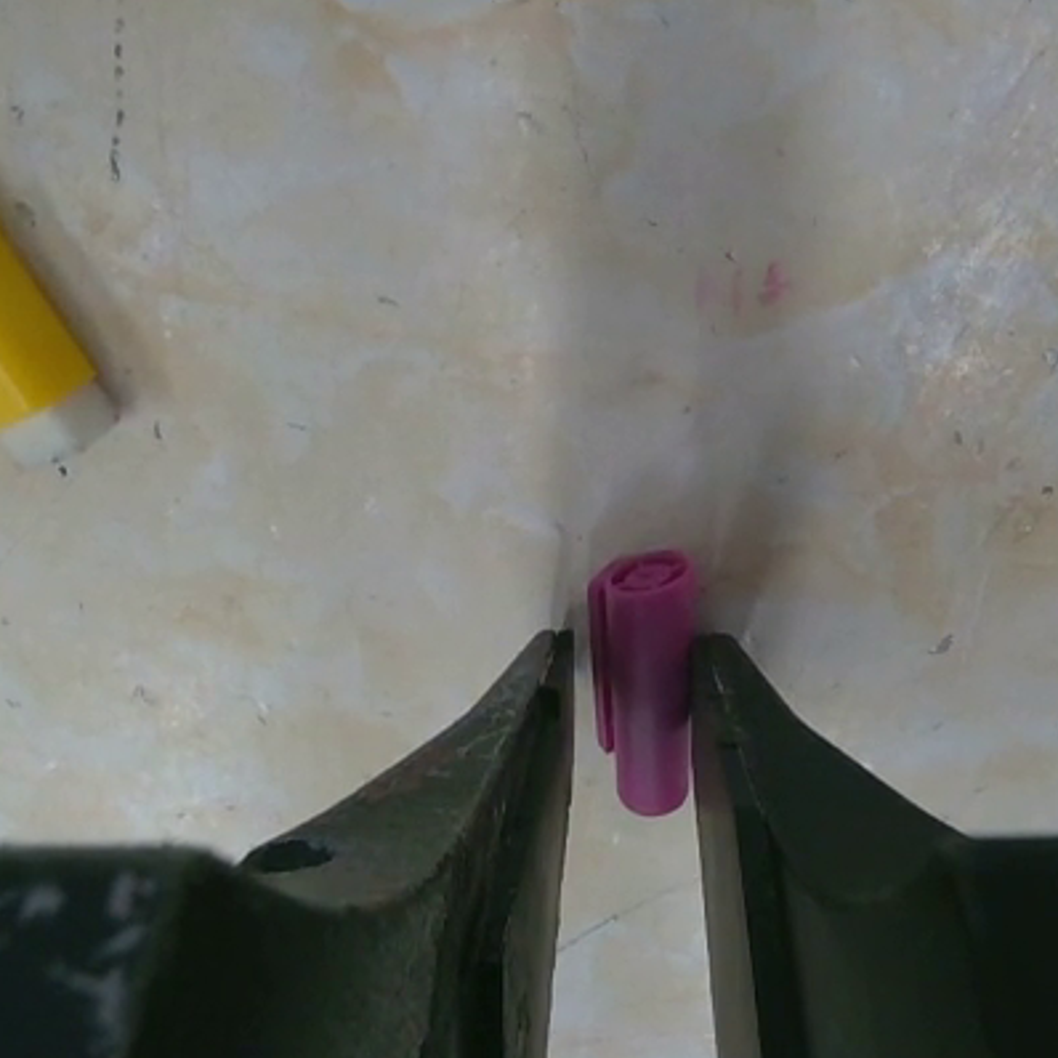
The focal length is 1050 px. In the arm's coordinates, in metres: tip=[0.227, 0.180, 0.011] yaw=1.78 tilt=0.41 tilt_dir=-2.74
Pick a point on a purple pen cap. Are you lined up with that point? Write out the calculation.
Purple pen cap: at (641, 596)
Going straight down, the gripper lands at: (635, 641)
Error right in the picture ≈ 0.002 m
Error up in the picture ≈ 0.013 m
Picture right, in the arm's axes = (cos(yaw), sin(yaw)) = (cos(1.78), sin(1.78)) = (-0.208, 0.978)
Picture up, in the arm's axes = (-sin(yaw), cos(yaw)) = (-0.978, -0.208)
Move = error right × picture right + error up × picture up = 0.002 × (-0.208, 0.978) + 0.013 × (-0.978, -0.208) = (-0.013, -0.001) m
Goal = tip + move = (0.227, 0.180) + (-0.013, -0.001) = (0.214, 0.179) m
Length of the move = √((-0.013)² + (-0.001)²) = 0.013 m
Lined up (within 0.02 m)? 0.013 < 0.02, so yes
